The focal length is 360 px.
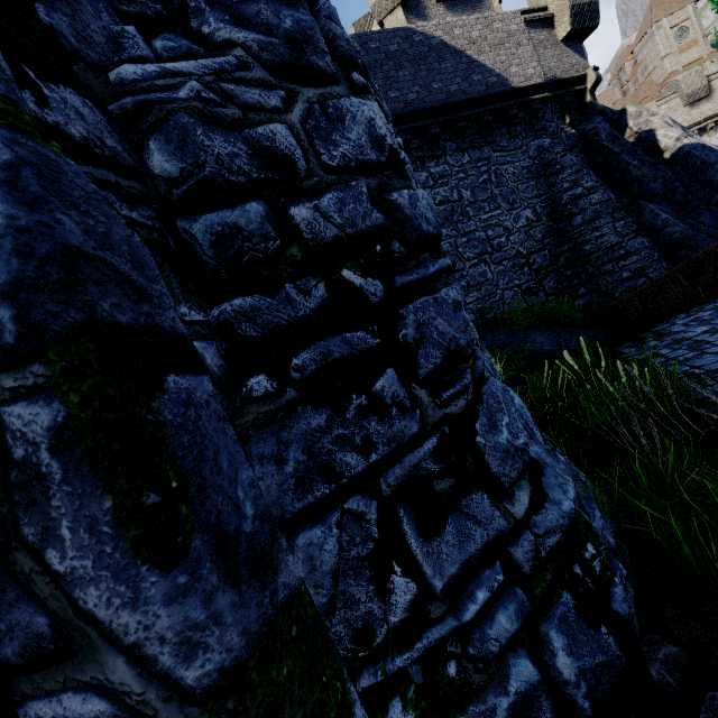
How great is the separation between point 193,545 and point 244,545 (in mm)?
164

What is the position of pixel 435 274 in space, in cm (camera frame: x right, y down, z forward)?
(45, -50, 212)

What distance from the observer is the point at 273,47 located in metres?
1.77

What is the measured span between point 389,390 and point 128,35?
2009 mm

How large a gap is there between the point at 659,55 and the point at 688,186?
72576mm

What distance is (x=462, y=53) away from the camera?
36.4 feet

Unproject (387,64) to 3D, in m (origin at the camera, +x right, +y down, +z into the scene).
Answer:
(0.83, -8.55, 10.42)

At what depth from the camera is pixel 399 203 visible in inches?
81.9

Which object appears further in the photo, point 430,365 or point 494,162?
point 494,162

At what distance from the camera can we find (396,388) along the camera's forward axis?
5.87 feet

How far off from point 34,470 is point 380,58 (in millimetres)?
13179

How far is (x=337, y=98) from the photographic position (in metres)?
2.04

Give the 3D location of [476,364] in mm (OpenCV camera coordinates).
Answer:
(714, 31, 2188)

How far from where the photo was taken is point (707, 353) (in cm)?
557

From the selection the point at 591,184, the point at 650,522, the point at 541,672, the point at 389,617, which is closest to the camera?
the point at 389,617

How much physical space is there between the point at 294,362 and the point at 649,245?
13.5 metres

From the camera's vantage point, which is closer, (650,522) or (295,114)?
(295,114)

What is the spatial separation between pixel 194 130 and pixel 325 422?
131cm

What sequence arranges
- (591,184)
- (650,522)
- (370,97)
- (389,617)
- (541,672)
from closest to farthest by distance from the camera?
1. (389,617)
2. (541,672)
3. (370,97)
4. (650,522)
5. (591,184)

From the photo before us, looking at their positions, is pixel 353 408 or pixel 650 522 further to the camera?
pixel 650 522

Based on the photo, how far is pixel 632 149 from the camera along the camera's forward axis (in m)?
12.1

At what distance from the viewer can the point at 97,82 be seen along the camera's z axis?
4.56ft

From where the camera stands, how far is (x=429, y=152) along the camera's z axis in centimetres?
1110
